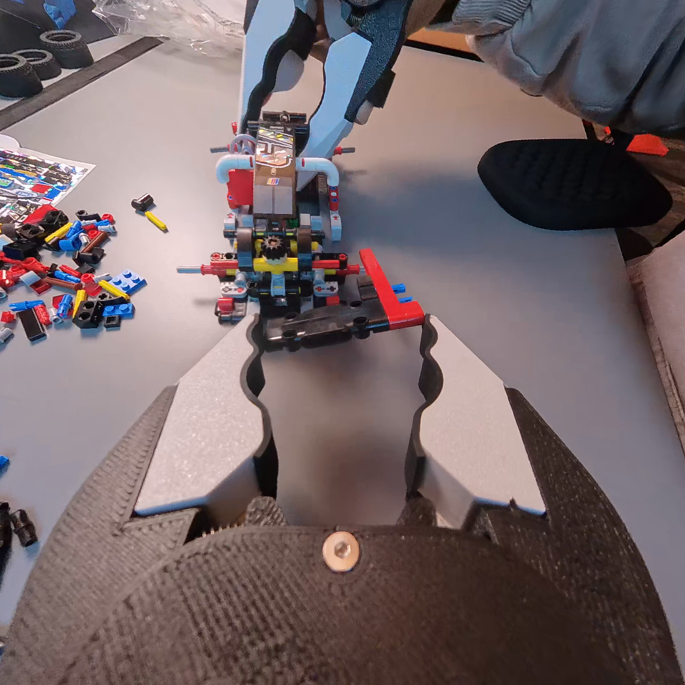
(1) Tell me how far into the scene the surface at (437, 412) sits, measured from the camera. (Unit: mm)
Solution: Roughly 82 millimetres.
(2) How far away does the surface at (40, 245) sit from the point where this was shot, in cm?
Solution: Close to 21.8 centimetres.
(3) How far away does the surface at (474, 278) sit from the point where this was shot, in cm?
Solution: Approximately 24.1 centimetres.
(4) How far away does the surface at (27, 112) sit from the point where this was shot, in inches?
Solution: 12.0 inches.
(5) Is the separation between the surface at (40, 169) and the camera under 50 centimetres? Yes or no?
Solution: yes
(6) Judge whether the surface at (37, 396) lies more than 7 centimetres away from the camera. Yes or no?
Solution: yes
